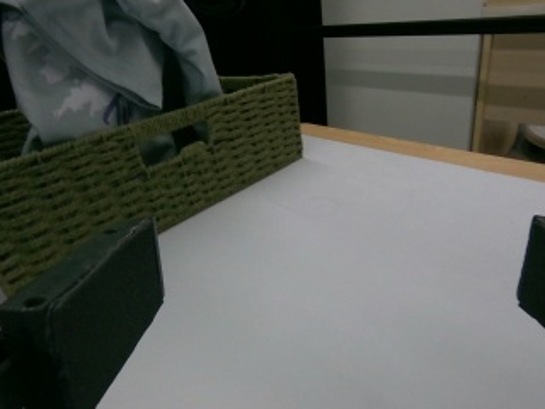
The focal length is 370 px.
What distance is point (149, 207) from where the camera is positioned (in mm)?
403

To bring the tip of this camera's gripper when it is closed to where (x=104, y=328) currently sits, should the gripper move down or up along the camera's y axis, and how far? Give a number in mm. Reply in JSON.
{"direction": "down", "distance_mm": 17}

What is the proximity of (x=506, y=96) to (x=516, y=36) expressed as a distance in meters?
0.213

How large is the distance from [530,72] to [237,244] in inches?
54.45

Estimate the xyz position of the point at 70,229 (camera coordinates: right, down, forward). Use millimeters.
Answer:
(-185, 23, 358)

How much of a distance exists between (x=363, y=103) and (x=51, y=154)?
1599mm

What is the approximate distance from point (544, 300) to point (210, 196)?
397 mm

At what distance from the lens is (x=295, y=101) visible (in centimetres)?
50.1

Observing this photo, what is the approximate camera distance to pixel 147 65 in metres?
0.380

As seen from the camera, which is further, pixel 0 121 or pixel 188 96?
pixel 0 121

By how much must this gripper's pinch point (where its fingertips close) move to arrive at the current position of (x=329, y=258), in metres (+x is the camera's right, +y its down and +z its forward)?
(0.033, 0.042, 0.222)

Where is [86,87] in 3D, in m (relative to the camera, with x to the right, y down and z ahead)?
(-0.170, -0.107, 0.354)

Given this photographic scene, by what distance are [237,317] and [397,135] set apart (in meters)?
1.589

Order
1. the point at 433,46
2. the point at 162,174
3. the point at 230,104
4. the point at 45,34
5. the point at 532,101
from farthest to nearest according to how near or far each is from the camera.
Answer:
the point at 433,46, the point at 532,101, the point at 230,104, the point at 162,174, the point at 45,34

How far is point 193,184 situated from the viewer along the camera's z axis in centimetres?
43.3

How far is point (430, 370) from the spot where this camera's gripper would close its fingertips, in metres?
0.165

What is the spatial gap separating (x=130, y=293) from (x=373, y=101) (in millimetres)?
1763

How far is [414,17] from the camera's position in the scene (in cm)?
138.2

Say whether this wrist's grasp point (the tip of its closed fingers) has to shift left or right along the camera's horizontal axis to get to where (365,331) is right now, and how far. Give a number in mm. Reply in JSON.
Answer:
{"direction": "right", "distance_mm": 46}

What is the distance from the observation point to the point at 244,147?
468 mm

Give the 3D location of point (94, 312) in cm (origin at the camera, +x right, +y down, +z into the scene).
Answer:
(-3.2, 2.0, 7.0)

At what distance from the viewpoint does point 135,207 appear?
15.50 inches

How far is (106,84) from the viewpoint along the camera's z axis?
0.357 meters

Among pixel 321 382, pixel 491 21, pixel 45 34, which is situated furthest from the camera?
pixel 491 21

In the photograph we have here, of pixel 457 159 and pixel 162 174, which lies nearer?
pixel 162 174

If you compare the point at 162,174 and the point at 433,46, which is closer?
the point at 162,174

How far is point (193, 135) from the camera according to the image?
17.34 inches
